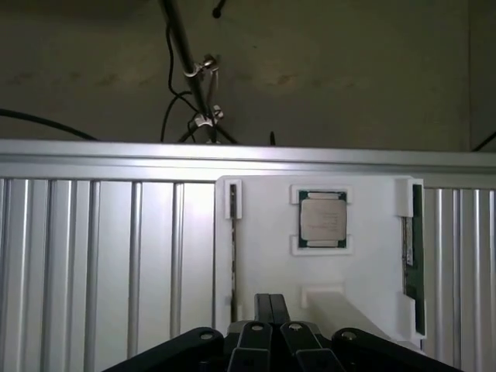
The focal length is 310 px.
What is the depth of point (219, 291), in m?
0.28
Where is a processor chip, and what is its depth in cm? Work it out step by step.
Position in the image: (322, 208)
Edges: (322, 191), (322, 247)
Size in pixels = 247 - 191 = 56 px
Physical size ≈ 5.1 cm
Distance from the camera = focal length * physical size / size in pixels = 310 * 5.1 / 56 = 28.2 cm
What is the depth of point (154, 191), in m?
0.29
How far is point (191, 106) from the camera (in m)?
1.11
